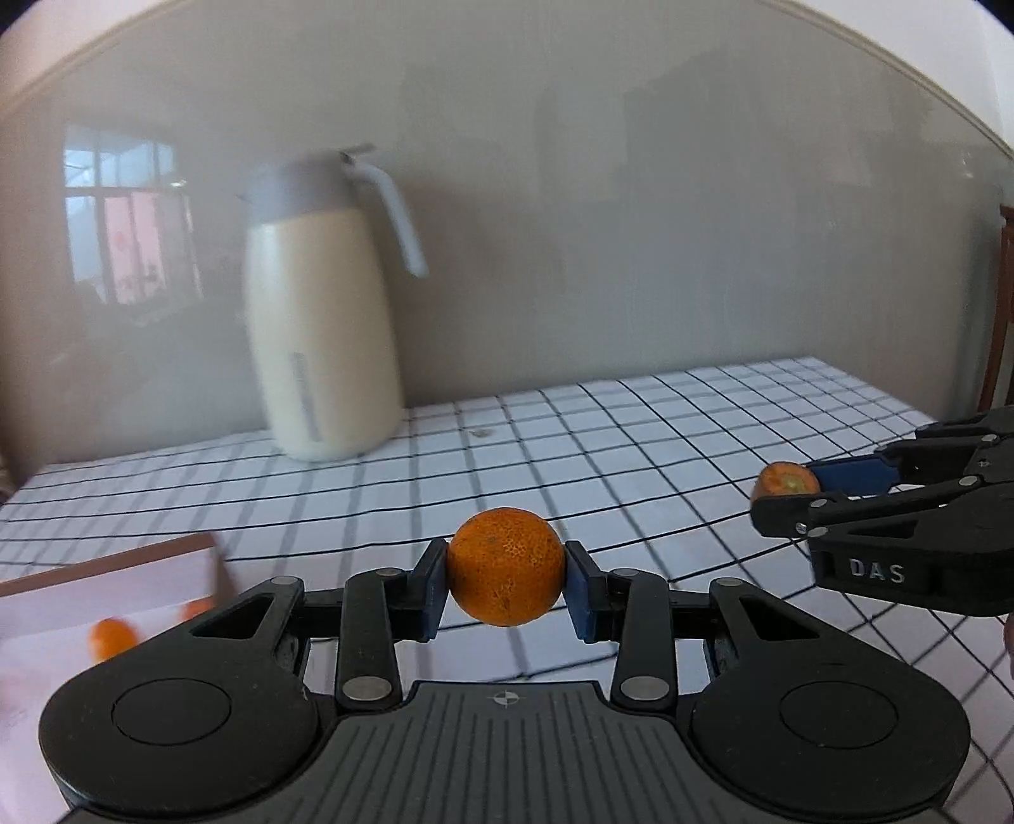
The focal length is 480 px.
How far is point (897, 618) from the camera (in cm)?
19.1
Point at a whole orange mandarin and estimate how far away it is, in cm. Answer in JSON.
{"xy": [505, 556], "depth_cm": 13.1}
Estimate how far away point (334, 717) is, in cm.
5.7
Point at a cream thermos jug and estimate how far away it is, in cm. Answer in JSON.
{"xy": [318, 319], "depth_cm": 36.3}
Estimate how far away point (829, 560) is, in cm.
12.7
